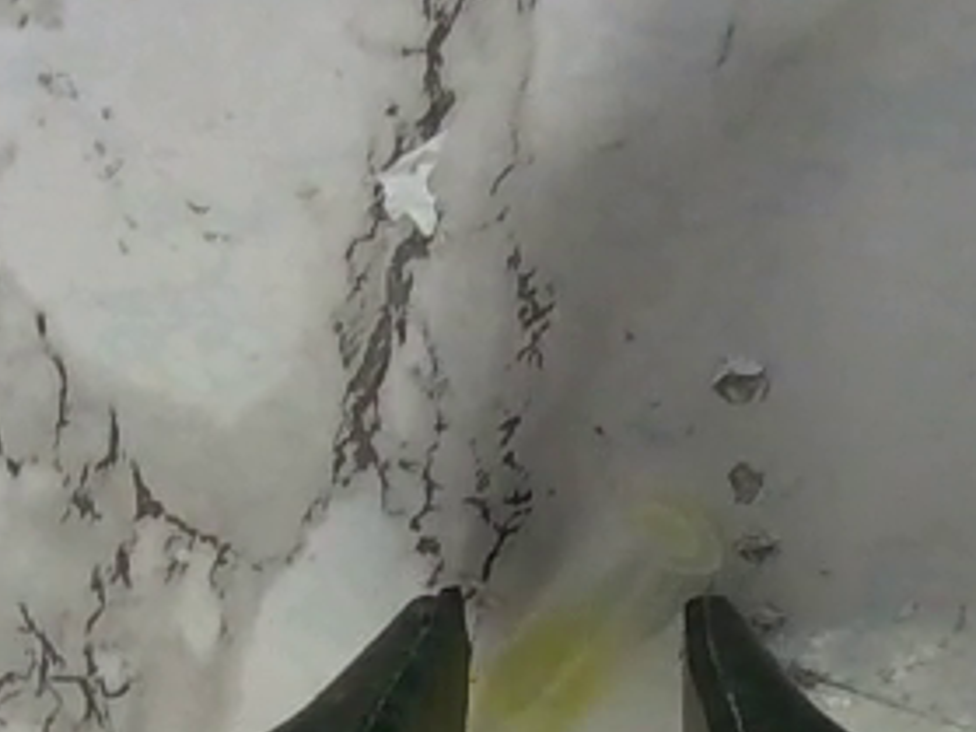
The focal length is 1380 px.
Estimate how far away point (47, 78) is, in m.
0.14
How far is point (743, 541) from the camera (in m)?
0.14
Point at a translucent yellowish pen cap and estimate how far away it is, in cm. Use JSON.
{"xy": [652, 558], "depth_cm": 14.9}
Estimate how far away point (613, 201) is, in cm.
13.2
